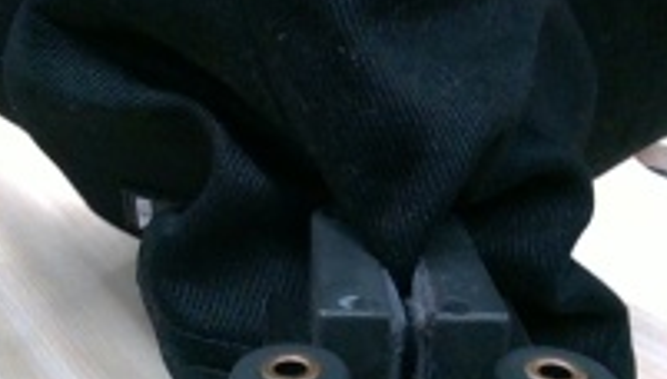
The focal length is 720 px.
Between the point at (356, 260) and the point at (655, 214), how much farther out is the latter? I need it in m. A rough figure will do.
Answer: 0.31
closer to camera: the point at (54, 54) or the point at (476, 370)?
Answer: point at (476, 370)
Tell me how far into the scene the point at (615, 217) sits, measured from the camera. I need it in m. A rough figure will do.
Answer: 0.39
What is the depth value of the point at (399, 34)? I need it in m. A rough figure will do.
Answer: 0.09
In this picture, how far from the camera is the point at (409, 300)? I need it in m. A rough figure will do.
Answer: 0.09
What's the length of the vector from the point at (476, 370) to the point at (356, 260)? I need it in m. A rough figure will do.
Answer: 0.02
